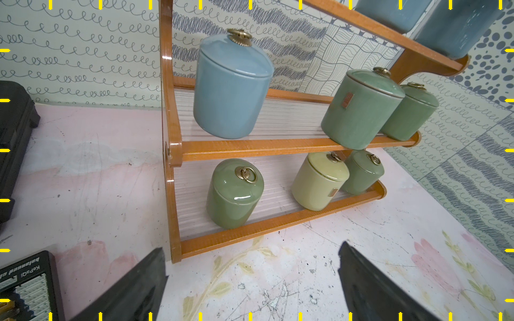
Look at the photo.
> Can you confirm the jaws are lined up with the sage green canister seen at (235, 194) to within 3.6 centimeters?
No
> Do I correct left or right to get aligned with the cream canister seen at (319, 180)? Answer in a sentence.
I'm going with right.
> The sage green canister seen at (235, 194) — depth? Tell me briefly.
23.1 centimeters from the camera.
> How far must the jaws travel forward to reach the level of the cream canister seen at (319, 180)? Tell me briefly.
19.4 centimeters ahead.
